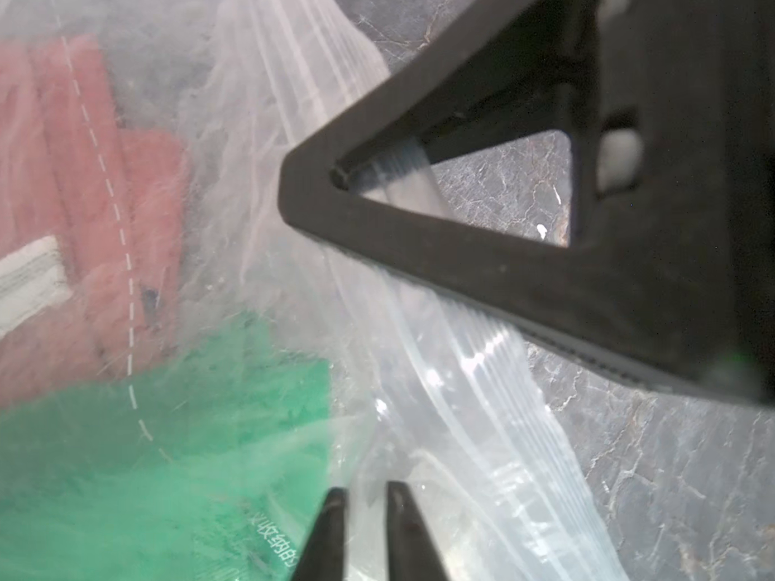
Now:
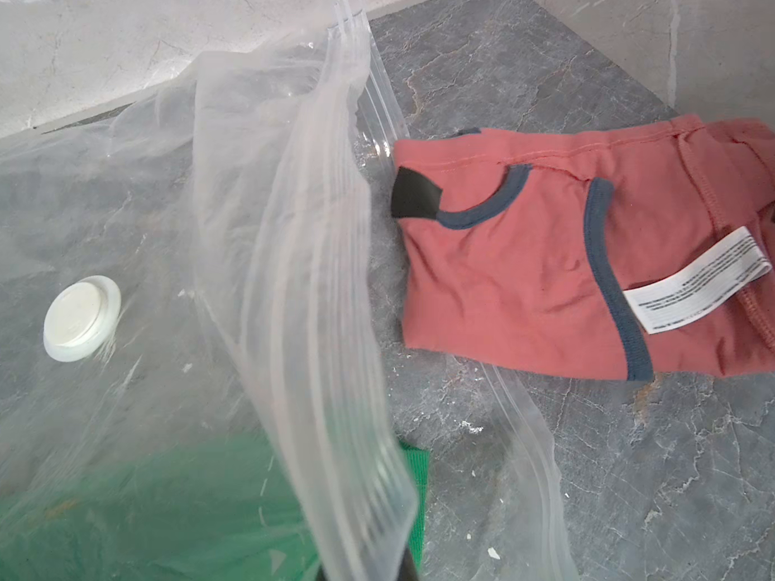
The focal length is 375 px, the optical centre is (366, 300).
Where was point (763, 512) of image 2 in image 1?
[619, 419]
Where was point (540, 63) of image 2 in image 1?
out of view
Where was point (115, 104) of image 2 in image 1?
out of view
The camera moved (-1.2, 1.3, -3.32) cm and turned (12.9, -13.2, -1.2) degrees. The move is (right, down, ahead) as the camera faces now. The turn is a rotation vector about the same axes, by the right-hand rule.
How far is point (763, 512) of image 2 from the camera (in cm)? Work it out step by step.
Same point in image 1: (619, 419)
Lens distortion: small, but non-square pixels can throw off triangulation
Depth ≈ 21.6 cm
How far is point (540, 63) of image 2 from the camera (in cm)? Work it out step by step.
Same point in image 1: out of view, so can't triangulate
Depth ≈ 38.7 cm
